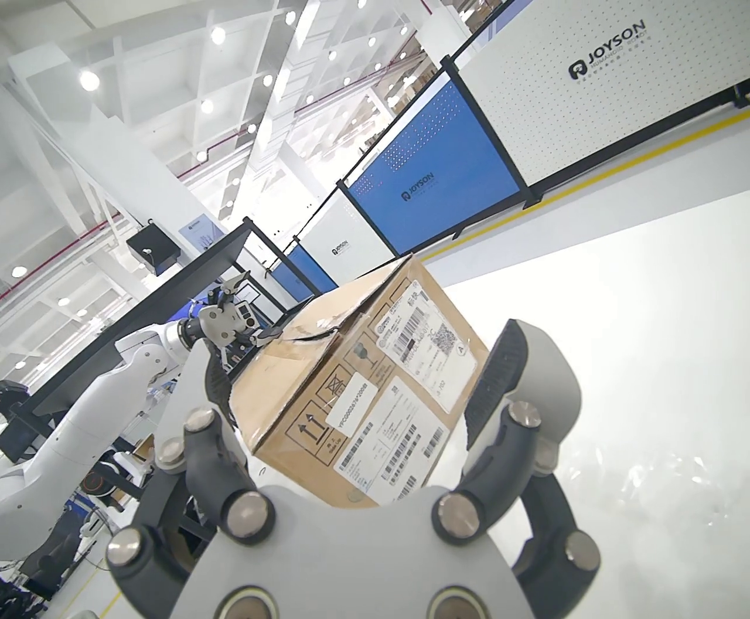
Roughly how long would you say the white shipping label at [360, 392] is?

46 millimeters

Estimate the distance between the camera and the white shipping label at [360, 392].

248 millimeters

